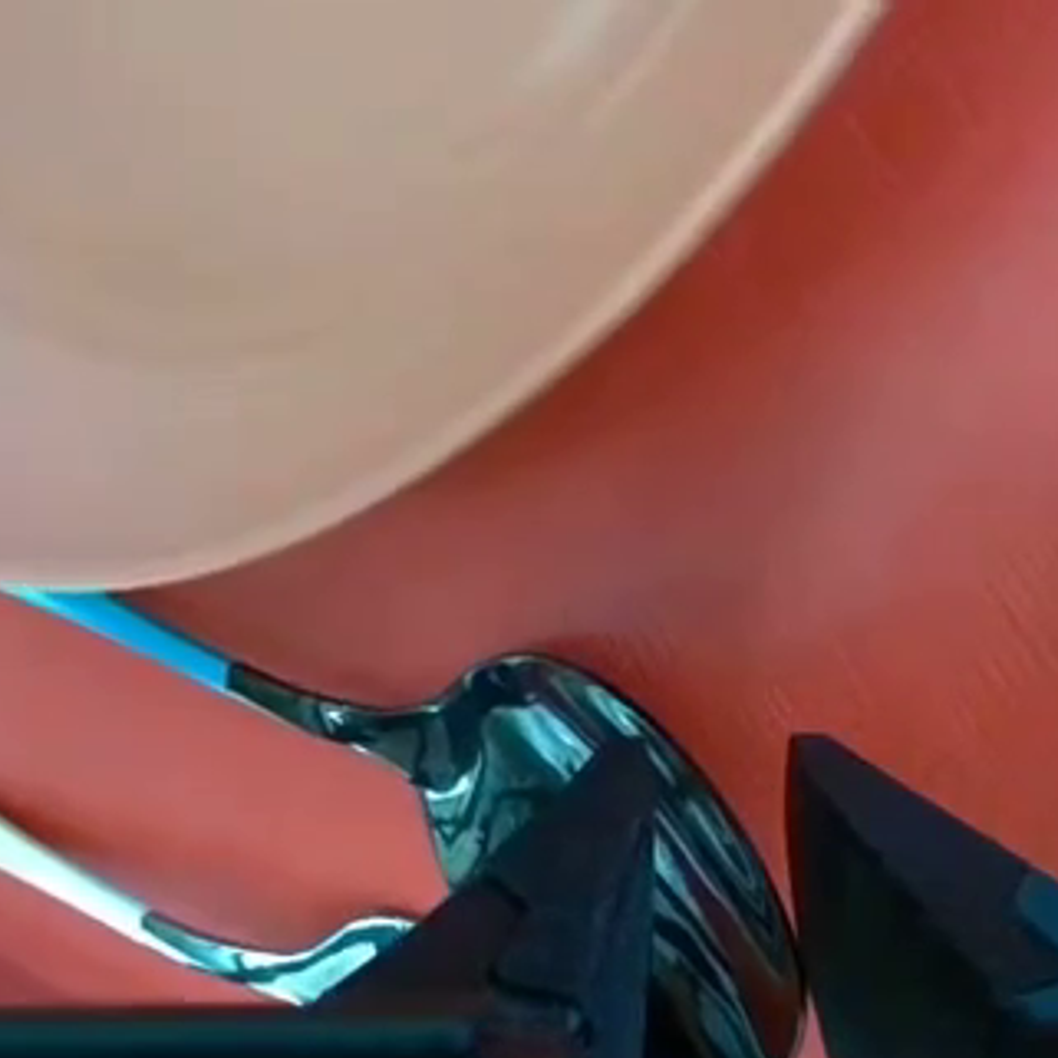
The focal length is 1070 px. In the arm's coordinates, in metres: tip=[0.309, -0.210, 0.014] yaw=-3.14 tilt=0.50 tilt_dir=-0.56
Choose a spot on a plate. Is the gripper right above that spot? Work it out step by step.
Plate: pixel (97, 275)
Where the gripper would land: (790, 733)
Gap right in the image ≈ -0.107 m
Gap up in the image ≈ 0.061 m
Image right, in the arm's axes = (cos(yaw), sin(yaw)) = (cos(-3.14), sin(-3.14)) = (-1.000, -0.002)
Image up, in the arm's axes = (-sin(yaw), cos(yaw)) = (0.002, -1.000)
Move = gap right · image right + gap up · image up = -0.107 · (-1.000, -0.002) + 0.061 · (0.002, -1.000) = (0.107, -0.061) m
New position = tip + move = (0.309, -0.210) + (0.107, -0.061) = (0.416, -0.271) m
Distance to move = √(0.107² + (-0.061)²) = 0.123 m
Lined up (within 0.02 m)? 0.123 ≥ 0.02, so no
